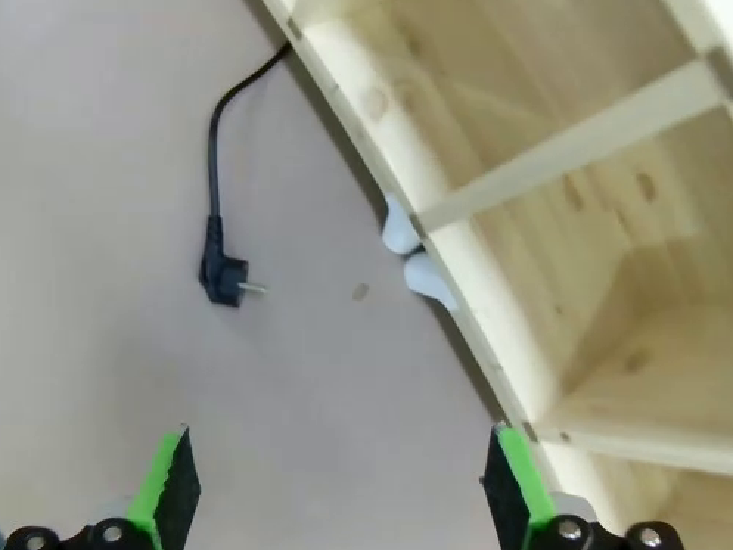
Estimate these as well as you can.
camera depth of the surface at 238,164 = 42.2 centimeters.
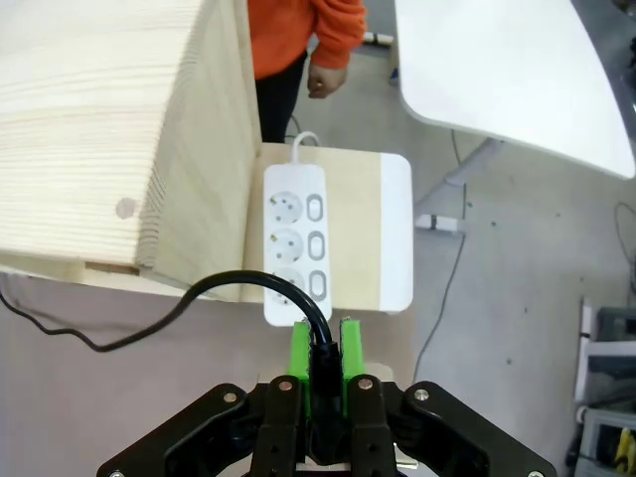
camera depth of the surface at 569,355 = 139.9 centimeters.
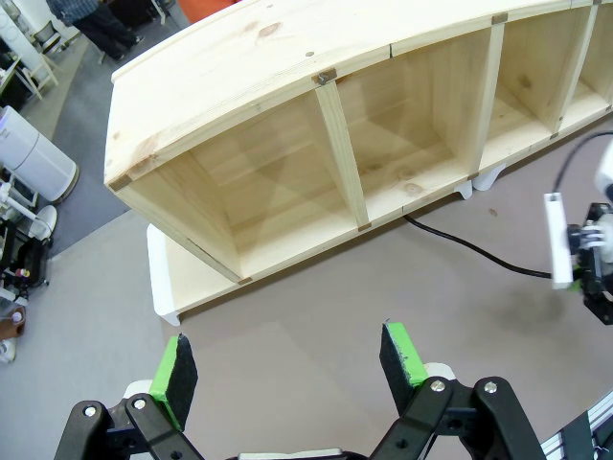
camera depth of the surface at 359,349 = 47.7 centimeters.
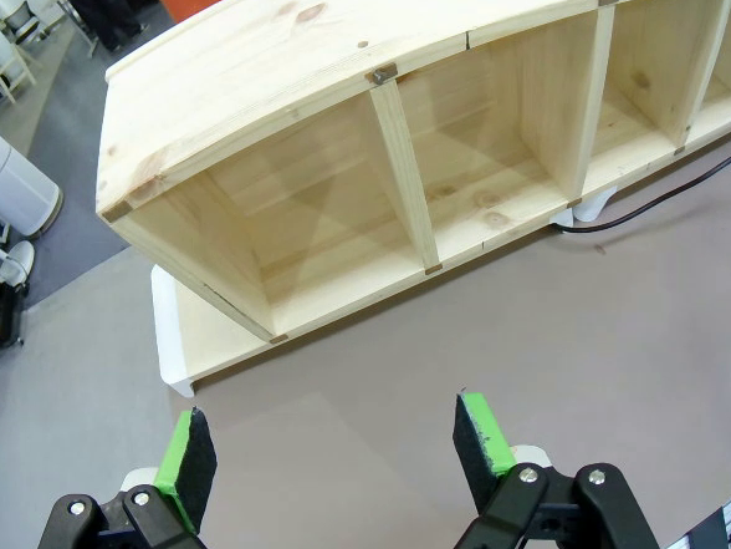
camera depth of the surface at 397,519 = 44.0 centimeters.
